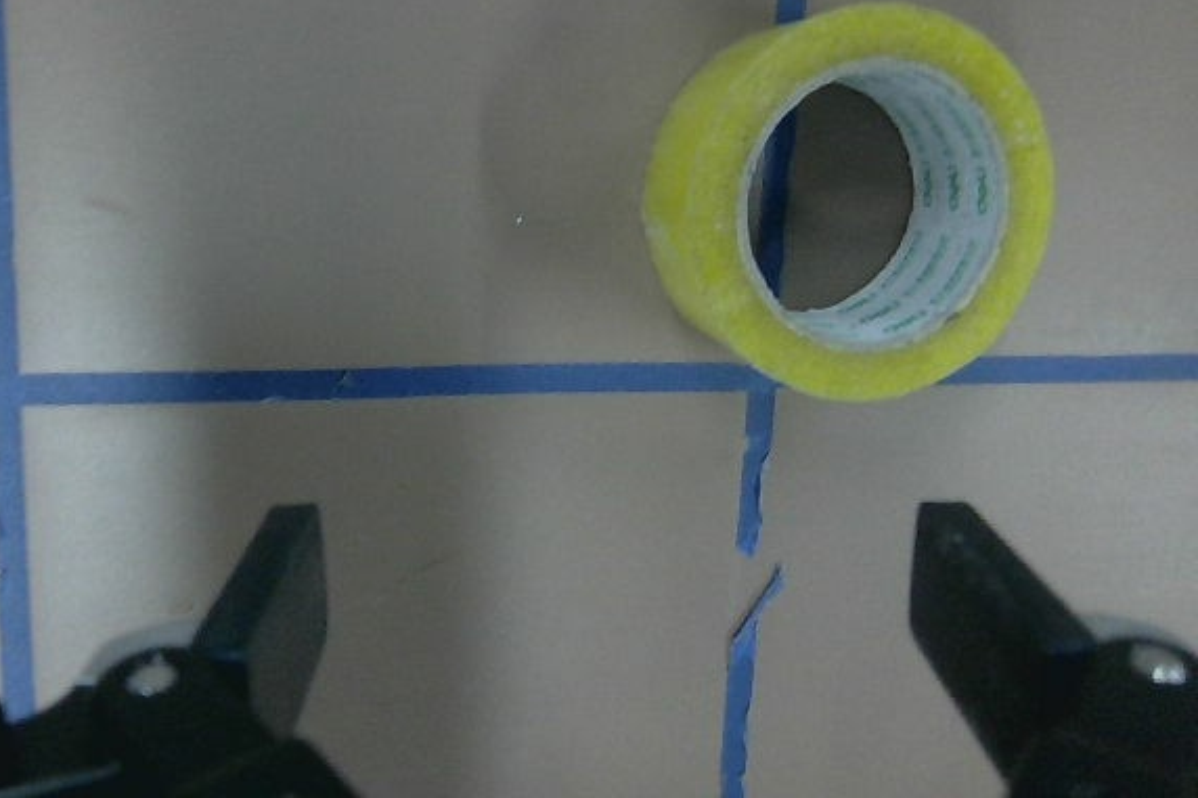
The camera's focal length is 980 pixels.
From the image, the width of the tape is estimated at 12 cm.
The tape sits 29 cm from the camera.
